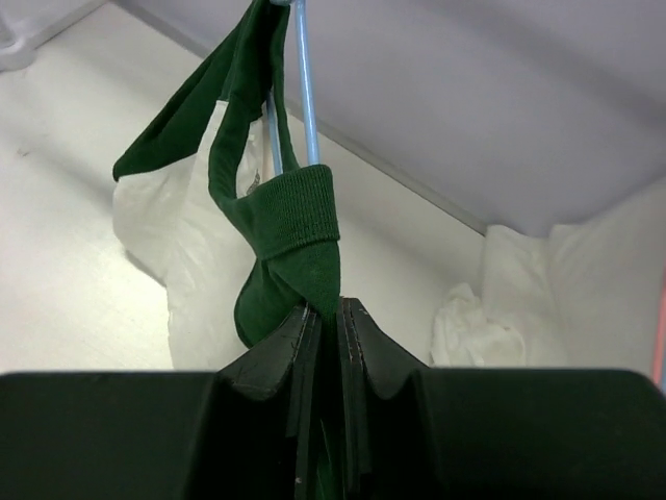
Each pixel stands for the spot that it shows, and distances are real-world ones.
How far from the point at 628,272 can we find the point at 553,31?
0.27 m

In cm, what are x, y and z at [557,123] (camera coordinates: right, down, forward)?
(26.9, -14.8, 48.1)

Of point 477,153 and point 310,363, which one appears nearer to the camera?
point 310,363

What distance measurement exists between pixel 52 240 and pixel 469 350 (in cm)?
52.8

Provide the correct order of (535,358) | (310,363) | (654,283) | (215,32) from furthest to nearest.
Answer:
(215,32) > (535,358) > (654,283) > (310,363)

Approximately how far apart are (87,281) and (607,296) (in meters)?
0.60

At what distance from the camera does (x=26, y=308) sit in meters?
0.45

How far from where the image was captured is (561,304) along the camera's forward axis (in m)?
0.54

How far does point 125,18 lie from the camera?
2.125 feet

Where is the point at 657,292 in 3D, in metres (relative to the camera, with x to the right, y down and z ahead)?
(0.315, 0.042, 0.390)

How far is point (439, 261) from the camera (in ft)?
1.98

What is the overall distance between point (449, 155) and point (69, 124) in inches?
20.93

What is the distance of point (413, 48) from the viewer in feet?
1.64

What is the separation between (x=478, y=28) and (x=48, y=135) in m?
0.55

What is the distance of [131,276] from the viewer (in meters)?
0.49

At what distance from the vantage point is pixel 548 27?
41.1 centimetres

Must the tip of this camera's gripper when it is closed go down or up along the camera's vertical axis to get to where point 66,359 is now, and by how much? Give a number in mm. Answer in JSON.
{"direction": "down", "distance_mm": 101}

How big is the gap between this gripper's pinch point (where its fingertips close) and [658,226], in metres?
0.43

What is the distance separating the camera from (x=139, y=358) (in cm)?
46.1

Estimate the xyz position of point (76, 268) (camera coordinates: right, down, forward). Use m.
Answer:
(-0.301, 0.024, 0.483)

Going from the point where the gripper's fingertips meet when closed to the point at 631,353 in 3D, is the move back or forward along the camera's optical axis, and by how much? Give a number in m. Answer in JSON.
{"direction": "forward", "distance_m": 0.257}

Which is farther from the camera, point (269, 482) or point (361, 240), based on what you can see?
point (361, 240)

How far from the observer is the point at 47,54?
58.8 centimetres

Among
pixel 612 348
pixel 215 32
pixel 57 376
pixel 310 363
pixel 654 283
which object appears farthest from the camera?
pixel 215 32

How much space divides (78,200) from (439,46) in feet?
1.59

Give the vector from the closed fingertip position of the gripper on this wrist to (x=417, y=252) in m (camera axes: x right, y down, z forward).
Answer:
(0.129, -0.015, 0.453)

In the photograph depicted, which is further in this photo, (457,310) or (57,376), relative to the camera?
(457,310)
